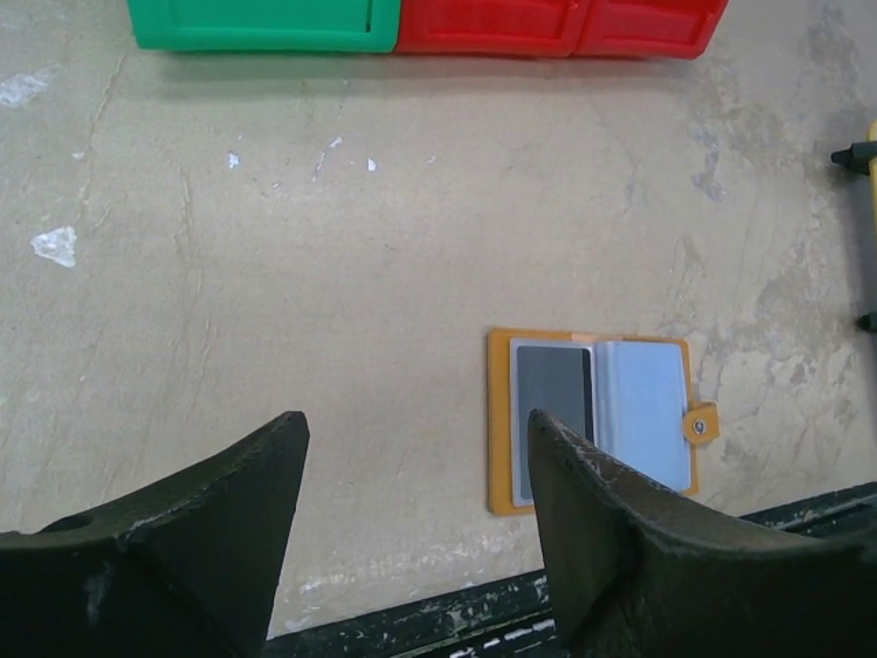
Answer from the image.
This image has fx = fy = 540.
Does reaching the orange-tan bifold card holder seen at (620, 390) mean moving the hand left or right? Hmm, right.
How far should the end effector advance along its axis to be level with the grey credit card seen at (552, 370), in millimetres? The grey credit card seen at (552, 370) is 113 millimetres ahead.
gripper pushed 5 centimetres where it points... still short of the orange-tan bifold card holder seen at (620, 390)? yes
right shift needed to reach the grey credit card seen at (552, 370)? yes
